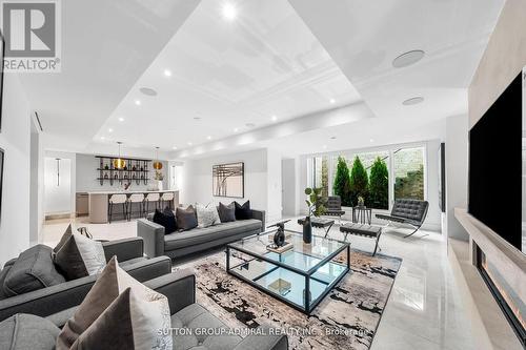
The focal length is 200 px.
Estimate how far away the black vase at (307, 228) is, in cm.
293.4
